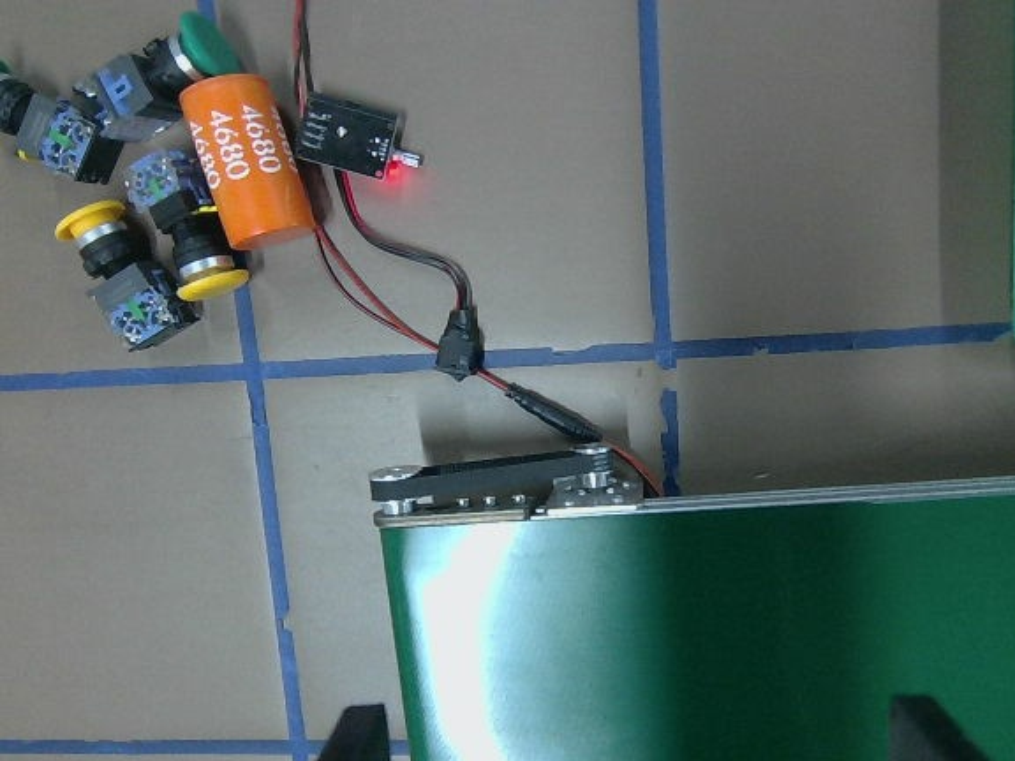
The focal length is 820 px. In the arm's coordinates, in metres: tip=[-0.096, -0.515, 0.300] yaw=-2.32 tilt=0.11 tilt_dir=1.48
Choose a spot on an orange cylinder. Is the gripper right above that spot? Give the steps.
Orange cylinder: pixel (233, 118)
Going straight down, the gripper lands at: (639, 431)
Offset right in the picture ≈ -0.210 m
Offset up in the picture ≈ 0.170 m
Picture right, in the arm's axes = (cos(yaw), sin(yaw)) = (cos(-2.32), sin(-2.32)) = (-0.681, -0.732)
Picture up, in the arm's axes = (-sin(yaw), cos(yaw)) = (0.732, -0.681)
Move = offset right × picture right + offset up × picture up = -0.210 × (-0.681, -0.732) + 0.170 × (0.732, -0.681) = (0.267, 0.038) m
Target = tip + move = (-0.096, -0.515) + (0.267, 0.038) = (0.171, -0.477) m
Distance to move = √(0.267² + 0.038²) = 0.270 m
Lined up (within 0.02 m)? 0.270 ≥ 0.02, so no
